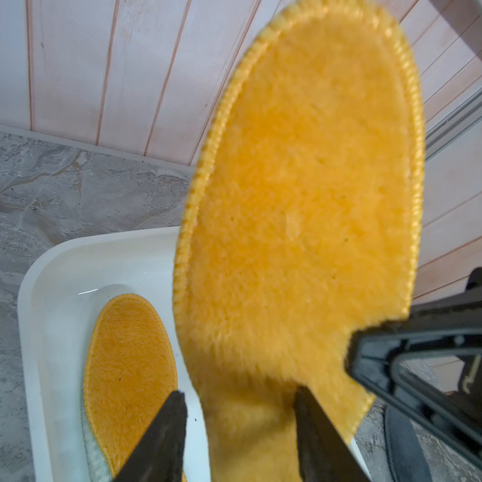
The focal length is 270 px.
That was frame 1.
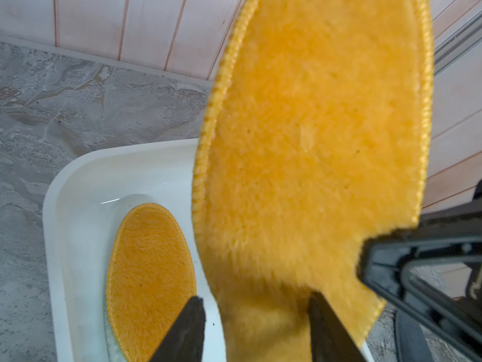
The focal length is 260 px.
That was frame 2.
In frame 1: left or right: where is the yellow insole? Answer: Left
